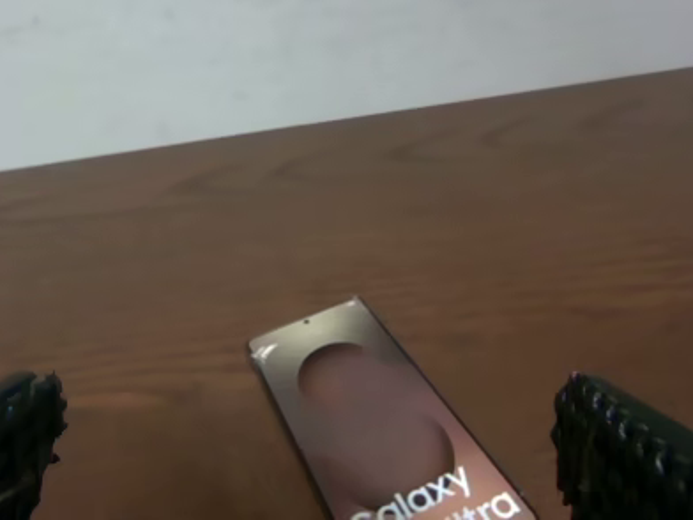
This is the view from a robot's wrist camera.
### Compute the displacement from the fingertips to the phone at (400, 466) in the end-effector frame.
Right: 0.042 metres, down: 0.151 metres, forward: 0.111 metres.

